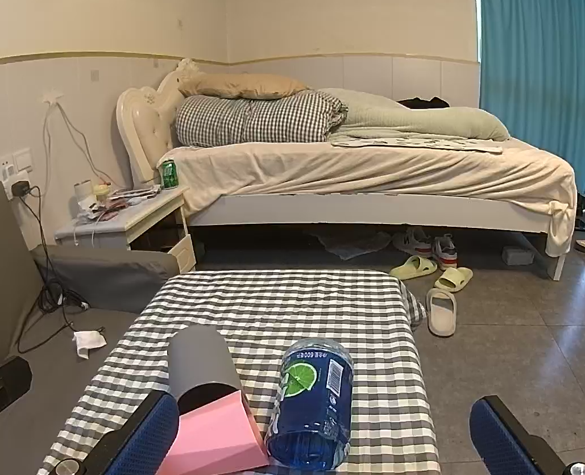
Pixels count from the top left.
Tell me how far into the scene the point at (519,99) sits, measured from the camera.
2.439 meters
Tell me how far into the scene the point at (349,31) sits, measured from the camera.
2.551 meters
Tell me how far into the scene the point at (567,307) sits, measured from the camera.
1.188 meters
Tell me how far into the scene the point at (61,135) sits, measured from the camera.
1.169 meters
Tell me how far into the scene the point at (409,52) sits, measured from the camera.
2.525 meters
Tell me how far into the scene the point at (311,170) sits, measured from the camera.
1.498 meters
